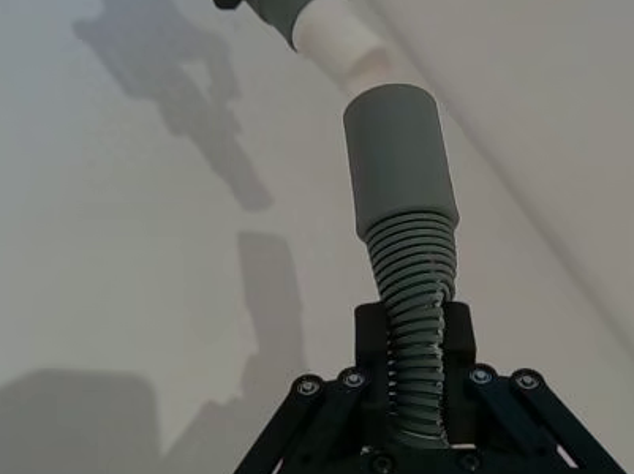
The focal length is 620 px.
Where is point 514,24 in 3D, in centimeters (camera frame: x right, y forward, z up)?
(17.8, 54.4, 19.2)

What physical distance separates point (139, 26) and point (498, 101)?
0.324 metres

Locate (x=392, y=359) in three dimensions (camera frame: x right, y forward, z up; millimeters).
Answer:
(20, 158, -31)

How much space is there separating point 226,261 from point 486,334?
166mm

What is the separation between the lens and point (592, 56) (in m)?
0.494

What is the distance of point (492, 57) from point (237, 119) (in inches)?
11.37

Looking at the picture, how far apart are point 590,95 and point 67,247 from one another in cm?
41.9

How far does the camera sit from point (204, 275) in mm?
312

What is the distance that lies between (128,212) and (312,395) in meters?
0.203

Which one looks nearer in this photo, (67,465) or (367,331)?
(367,331)

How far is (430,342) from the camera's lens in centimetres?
15.8

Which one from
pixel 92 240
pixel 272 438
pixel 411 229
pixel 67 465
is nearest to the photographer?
pixel 272 438

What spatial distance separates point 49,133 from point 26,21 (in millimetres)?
86

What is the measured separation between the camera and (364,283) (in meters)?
0.351

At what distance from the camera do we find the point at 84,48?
0.375 metres

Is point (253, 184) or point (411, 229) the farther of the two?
point (253, 184)

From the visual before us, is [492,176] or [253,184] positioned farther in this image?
[492,176]

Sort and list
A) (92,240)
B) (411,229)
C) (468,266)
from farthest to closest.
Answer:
(468,266)
(92,240)
(411,229)

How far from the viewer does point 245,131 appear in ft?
1.284

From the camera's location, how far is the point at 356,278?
13.84 inches

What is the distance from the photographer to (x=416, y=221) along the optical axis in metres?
0.171

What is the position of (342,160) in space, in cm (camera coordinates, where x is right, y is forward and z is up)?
(1.8, 41.6, 5.1)

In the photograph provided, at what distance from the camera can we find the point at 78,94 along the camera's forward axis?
1.152ft
